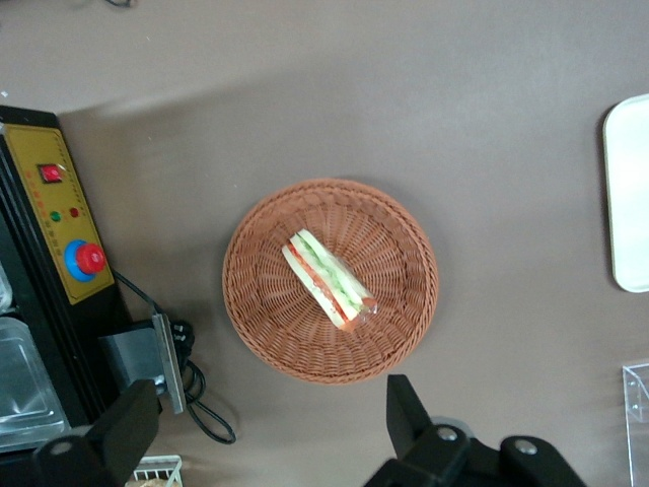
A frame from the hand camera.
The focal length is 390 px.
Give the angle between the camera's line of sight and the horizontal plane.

77 degrees

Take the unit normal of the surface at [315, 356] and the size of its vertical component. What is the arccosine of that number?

50 degrees

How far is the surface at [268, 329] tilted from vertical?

38 degrees

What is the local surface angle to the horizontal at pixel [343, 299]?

39 degrees

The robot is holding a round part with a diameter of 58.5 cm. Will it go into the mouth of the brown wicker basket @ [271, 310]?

no

